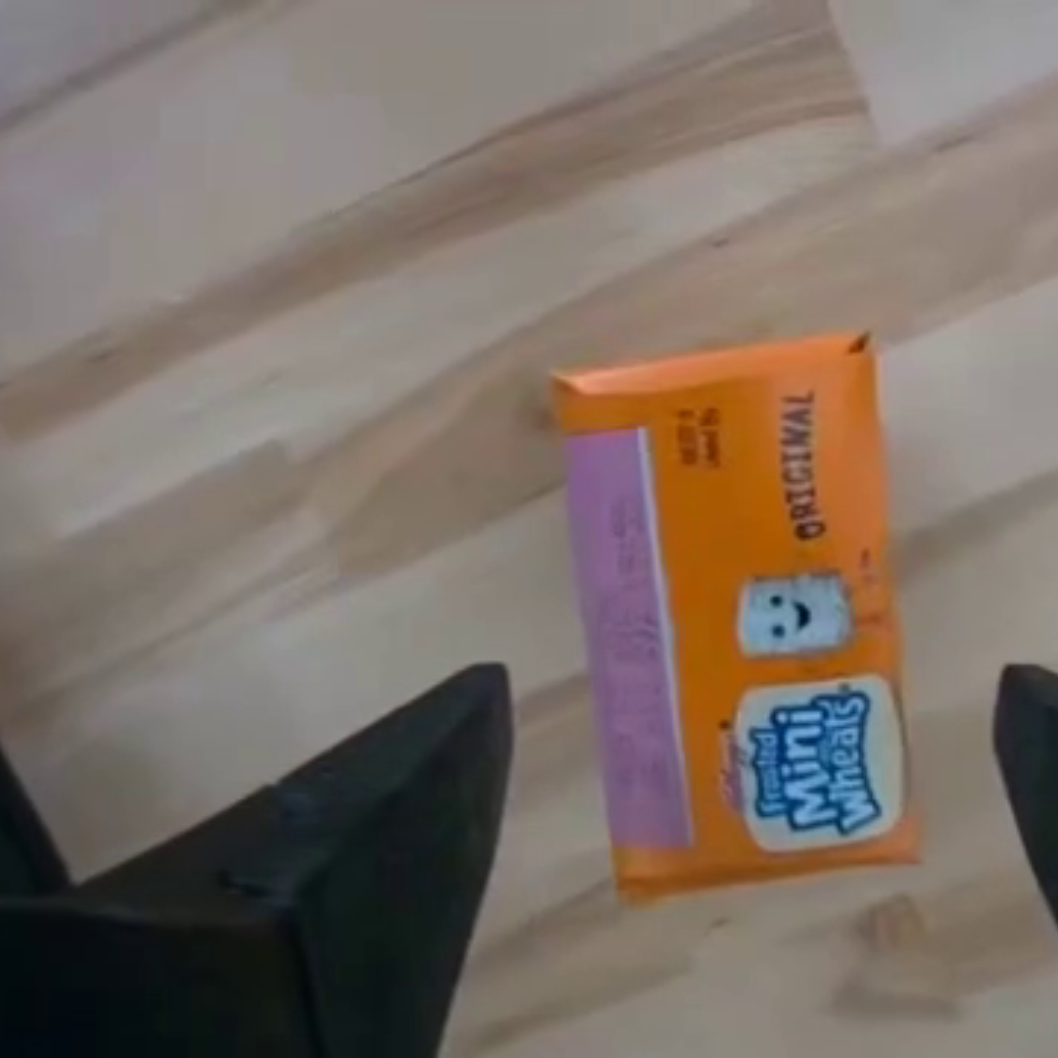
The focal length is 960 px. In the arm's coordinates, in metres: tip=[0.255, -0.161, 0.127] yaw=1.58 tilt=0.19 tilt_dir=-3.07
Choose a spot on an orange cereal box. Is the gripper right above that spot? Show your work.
Orange cereal box: at (733, 615)
Where the gripper would land: (750, 674)
Offset right in the picture ≈ -0.002 m
Offset up in the picture ≈ 0.007 m
Picture right, in the arm's axes = (cos(yaw), sin(yaw)) = (cos(1.58), sin(1.58)) = (-0.009, 1.000)
Picture up, in the arm's axes = (-sin(yaw), cos(yaw)) = (-1.000, -0.009)
Move = offset right × picture right + offset up × picture up = -0.002 × (-0.009, 1.000) + 0.007 × (-1.000, -0.009) = (-0.007, -0.002) m
Target = tip + move = (0.255, -0.161) + (-0.007, -0.002) = (0.248, -0.163) m
Length of the move = √((-0.007)² + (-0.002)²) = 0.007 m
Lined up (within 0.02 m)? 0.007 < 0.02, so yes
